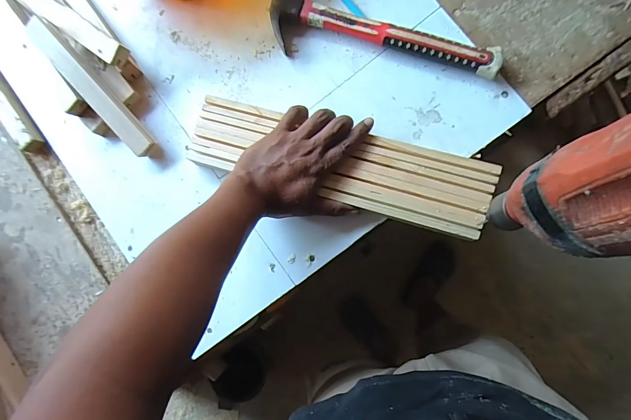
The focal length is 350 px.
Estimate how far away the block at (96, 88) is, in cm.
42.2
